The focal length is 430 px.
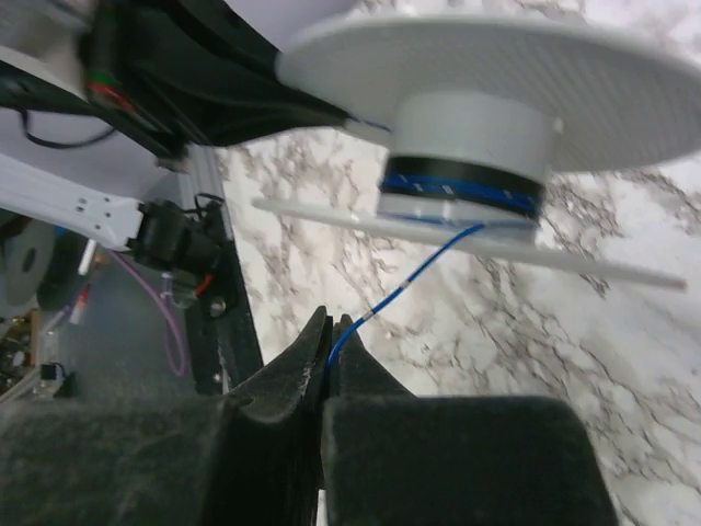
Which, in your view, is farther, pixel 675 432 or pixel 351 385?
pixel 675 432

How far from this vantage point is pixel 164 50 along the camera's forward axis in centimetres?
15.9

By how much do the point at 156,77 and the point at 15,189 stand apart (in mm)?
390

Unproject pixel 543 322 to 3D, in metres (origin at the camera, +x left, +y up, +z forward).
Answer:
(-0.172, -0.051, 0.387)

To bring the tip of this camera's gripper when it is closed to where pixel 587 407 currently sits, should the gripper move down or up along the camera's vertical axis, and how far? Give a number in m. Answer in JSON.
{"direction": "down", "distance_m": 0.097}

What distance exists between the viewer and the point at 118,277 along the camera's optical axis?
80.9cm

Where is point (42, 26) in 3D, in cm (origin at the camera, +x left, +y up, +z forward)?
(10.5, 8.1, 14.3)

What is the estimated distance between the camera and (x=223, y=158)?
73.1 cm

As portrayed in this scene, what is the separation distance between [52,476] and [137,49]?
0.162 metres

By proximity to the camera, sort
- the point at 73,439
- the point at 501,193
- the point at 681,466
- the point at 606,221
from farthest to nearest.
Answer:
the point at 606,221 → the point at 681,466 → the point at 501,193 → the point at 73,439

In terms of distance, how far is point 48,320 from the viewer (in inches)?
35.64

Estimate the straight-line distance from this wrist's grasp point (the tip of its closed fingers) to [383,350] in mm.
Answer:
329

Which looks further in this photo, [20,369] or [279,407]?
[20,369]

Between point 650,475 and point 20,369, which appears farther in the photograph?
point 20,369

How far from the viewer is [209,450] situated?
3.4cm

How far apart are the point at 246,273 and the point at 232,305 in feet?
0.163

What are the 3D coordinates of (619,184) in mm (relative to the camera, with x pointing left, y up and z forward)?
(-240, 74, 384)

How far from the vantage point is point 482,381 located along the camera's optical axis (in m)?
0.403

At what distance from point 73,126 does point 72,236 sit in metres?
0.308

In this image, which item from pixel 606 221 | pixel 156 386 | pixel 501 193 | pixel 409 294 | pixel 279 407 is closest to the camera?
pixel 279 407

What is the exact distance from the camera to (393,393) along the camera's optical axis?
0.078 metres

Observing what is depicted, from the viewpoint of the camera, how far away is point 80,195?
1.602 feet

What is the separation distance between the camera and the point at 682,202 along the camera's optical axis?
0.354 metres

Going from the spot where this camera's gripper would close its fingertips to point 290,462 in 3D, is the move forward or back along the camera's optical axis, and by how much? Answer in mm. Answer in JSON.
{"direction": "back", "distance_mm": 97}

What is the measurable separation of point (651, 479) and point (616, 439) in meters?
0.032

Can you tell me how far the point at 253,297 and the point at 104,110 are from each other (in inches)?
17.70

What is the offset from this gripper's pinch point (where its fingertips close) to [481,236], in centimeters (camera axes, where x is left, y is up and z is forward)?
(-5.8, 3.2, 2.5)
